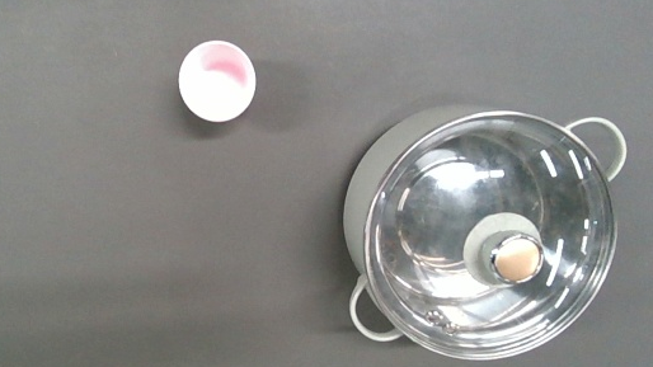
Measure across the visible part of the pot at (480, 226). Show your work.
Actual size ≈ 23.8 cm
Edges: (470, 359), (491, 109)
Size in the image = √((491 − 470)² + (359 − 109)²) = 251 px
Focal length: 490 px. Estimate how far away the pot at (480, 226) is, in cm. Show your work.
Distance = focal length × actual size / size in the image = 490 × 23.8 / 251 = 46.5 cm
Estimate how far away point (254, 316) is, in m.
0.63
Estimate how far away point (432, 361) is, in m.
0.64
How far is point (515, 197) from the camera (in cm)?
54.2
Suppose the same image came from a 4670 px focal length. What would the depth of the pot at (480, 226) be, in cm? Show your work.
Distance = focal length × actual size / size in the image = 4670 × 23.8 / 251 = 442.8 cm
